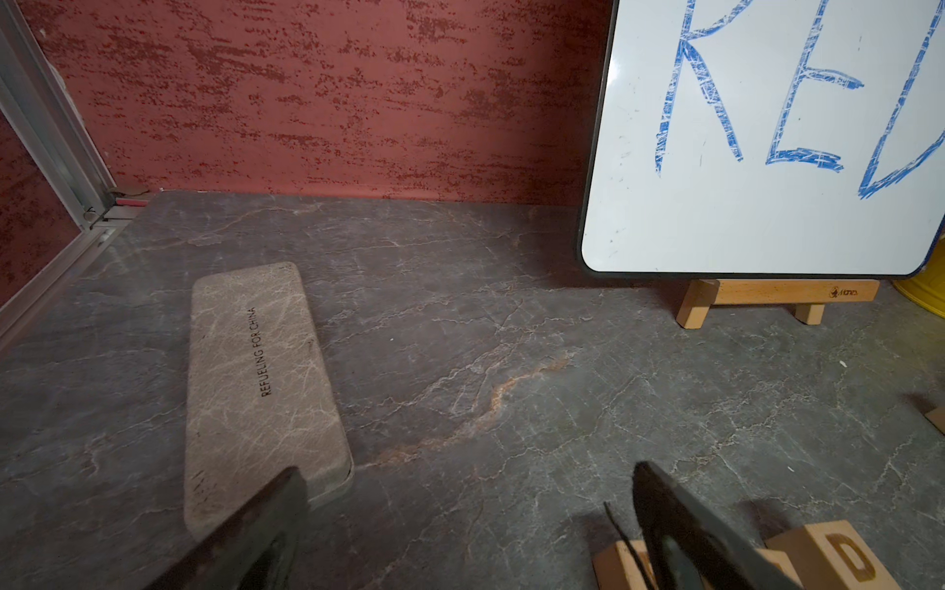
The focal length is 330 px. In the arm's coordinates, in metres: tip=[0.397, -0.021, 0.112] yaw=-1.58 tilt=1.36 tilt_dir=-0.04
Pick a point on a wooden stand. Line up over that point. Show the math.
Wooden stand: pixel (726, 291)
Going straight down, the gripper lands at: (439, 578)
Error right in the image ≈ 0.225 m
Error up in the image ≈ 0.173 m
Image right, in the arm's axes = (cos(yaw), sin(yaw)) = (cos(-1.58), sin(-1.58)) = (-0.009, -1.000)
Image up, in the arm's axes = (-sin(yaw), cos(yaw)) = (1.000, -0.009)
Move = error right * image right + error up * image up = 0.225 * (-0.009, -1.000) + 0.173 * (1.000, -0.009) = (0.171, -0.227) m
New position = tip + move = (0.397, -0.021) + (0.171, -0.227) = (0.568, -0.248) m
Distance to move = sqrt(0.171^2 + (-0.227)^2) = 0.284 m
Lined up before the move (within 0.02 m)? 0.284 >= 0.02, so no
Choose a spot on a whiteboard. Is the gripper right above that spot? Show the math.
Whiteboard: pixel (769, 158)
Going straight down, the gripper lands at: (439, 578)
Error right in the image ≈ 0.247 m
Error up in the image ≈ 0.235 m
Image right, in the arm's axes = (cos(yaw), sin(yaw)) = (cos(-1.58), sin(-1.58)) = (-0.009, -1.000)
Image up, in the arm's axes = (-sin(yaw), cos(yaw)) = (1.000, -0.009)
Move = error right * image right + error up * image up = 0.247 * (-0.009, -1.000) + 0.235 * (1.000, -0.009) = (0.233, -0.249) m
New position = tip + move = (0.397, -0.021) + (0.233, -0.249) = (0.630, -0.270) m
Distance to move = sqrt(0.233^2 + (-0.249)^2) = 0.341 m
Lined up (within 0.02 m)? 0.341 >= 0.02, so no
